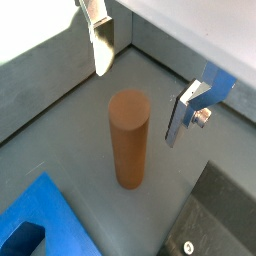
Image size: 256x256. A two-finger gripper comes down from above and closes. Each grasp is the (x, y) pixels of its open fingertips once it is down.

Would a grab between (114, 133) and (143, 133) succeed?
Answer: No

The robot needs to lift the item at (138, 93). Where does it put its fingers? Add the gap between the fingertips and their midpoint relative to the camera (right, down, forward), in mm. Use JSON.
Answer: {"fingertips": [[101, 134], [157, 133]], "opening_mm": 61, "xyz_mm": [4, 4, 172]}

